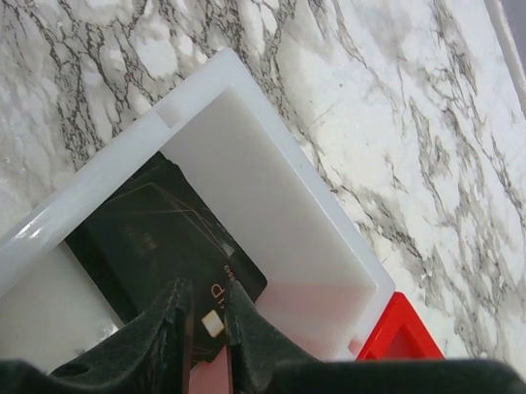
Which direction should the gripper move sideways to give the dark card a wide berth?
right
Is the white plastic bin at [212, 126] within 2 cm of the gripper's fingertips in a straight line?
no
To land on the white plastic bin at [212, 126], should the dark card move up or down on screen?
up
